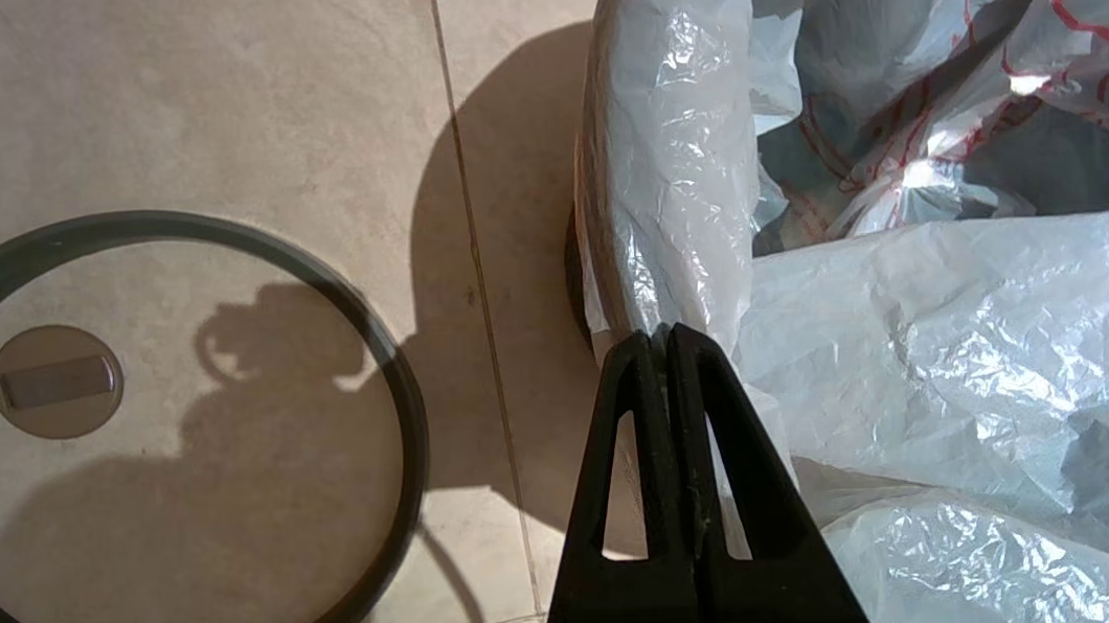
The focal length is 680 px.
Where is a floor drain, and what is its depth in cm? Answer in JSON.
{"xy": [58, 379], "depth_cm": 34.5}
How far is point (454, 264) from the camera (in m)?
0.383
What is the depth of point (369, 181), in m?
0.368
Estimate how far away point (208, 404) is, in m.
0.362
